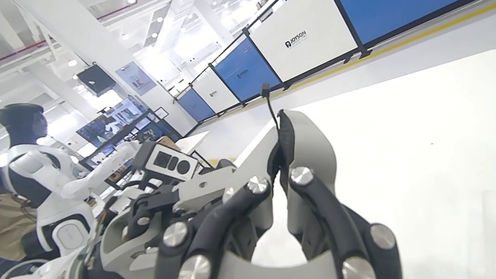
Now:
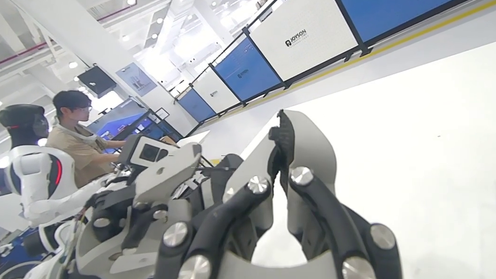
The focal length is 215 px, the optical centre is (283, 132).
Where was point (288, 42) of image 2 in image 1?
[287, 44]
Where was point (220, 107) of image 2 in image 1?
[219, 107]
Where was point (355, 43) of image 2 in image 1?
[355, 45]
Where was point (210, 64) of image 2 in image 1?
[209, 64]
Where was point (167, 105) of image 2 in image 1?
[166, 104]
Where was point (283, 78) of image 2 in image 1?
[283, 79]
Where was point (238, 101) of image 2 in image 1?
[237, 101]
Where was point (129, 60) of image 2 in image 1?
[128, 59]
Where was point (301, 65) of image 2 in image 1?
[301, 67]
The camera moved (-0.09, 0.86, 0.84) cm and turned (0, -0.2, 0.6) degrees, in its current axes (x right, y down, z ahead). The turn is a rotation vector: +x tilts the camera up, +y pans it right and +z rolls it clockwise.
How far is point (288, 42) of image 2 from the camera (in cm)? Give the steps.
Same point in image 1: (287, 44)
Lens distortion: small
Without the rotation = (287, 44) rotated by (0, 0.2, -0.6) degrees = (287, 44)
Disparity in y = 44 − 42 = 2 px, too small to triangulate
Estimated depth ≈ 262.5 cm
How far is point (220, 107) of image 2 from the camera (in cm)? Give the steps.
Same point in image 1: (219, 107)
Lens distortion: small
Without the rotation = (219, 107) rotated by (0, 0.2, -0.6) degrees = (220, 108)
Disparity in y = 108 − 107 = 1 px, too small to triangulate
Estimated depth ≈ 393.8 cm
